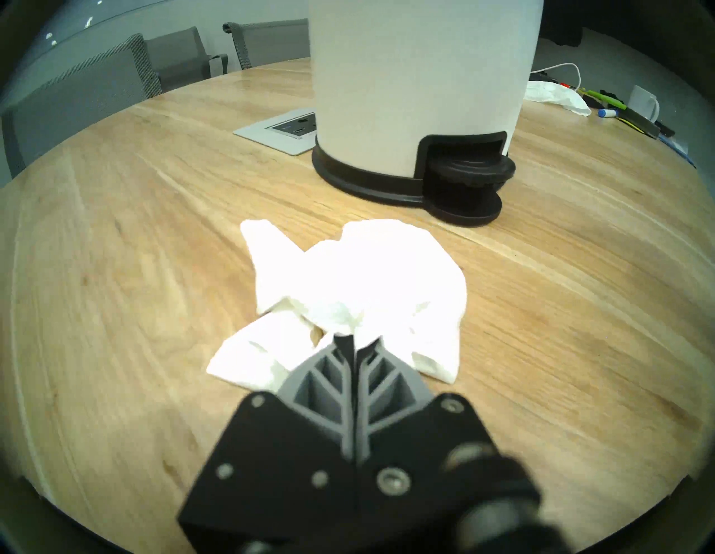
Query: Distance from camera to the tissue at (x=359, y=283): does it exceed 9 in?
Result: No
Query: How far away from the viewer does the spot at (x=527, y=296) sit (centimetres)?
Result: 14.1
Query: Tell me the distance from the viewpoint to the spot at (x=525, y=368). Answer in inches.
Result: 4.5
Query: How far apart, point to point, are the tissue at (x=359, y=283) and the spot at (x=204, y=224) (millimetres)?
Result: 129
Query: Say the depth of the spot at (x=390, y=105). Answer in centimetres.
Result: 15.8
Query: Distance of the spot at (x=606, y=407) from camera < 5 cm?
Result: No
